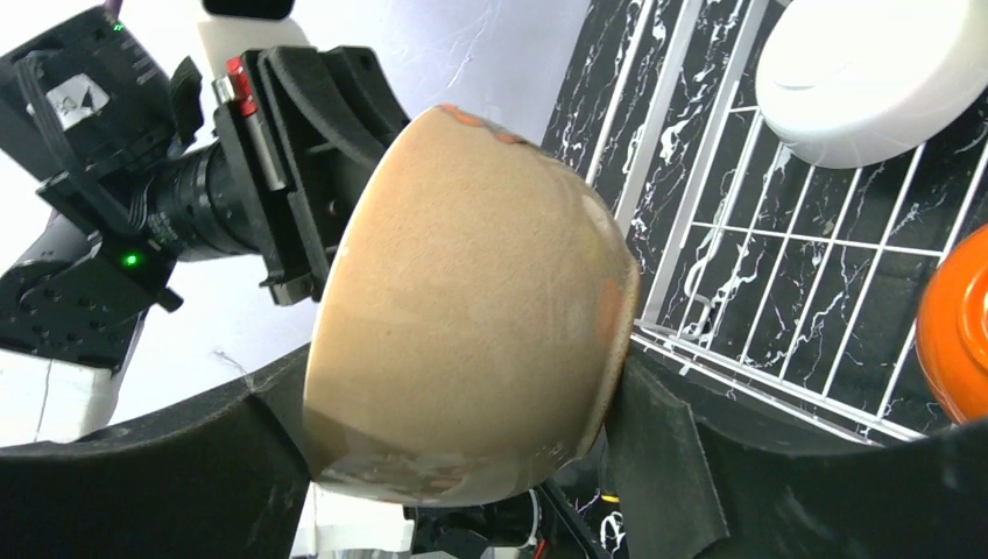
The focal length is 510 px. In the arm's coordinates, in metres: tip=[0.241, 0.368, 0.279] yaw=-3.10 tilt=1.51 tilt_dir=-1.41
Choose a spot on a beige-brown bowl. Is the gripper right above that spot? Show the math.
Beige-brown bowl: pixel (471, 334)
Spot straight below the gripper: (927, 444)
Error right in the image ≈ 0.044 m (measured in the arm's xy plane; from this camera angle, the point appears left of the landing spot)
Error up in the image ≈ -0.021 m (measured in the arm's xy plane; from this camera angle, the point appears above the landing spot)
Image right, in the arm's axes = (cos(yaw), sin(yaw)) = (cos(-3.10), sin(-3.10)) = (-0.999, -0.042)
Image up, in the arm's axes = (-sin(yaw), cos(yaw)) = (0.042, -0.999)
Move = error right × image right + error up × image up = 0.044 × (-0.999, -0.042) + (-0.021) × (0.042, -0.999) = (-0.045, 0.019) m
New position = tip + move = (0.241, 0.368) + (-0.045, 0.019) = (0.196, 0.387) m
Distance to move = √((-0.045)² + 0.019²) = 0.049 m
Lined up (within 0.02 m)? 0.049 ≥ 0.02, so no
